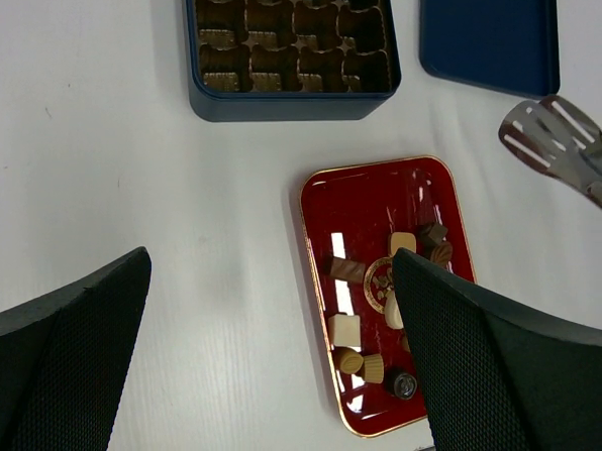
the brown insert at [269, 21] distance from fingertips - 28.8 cm
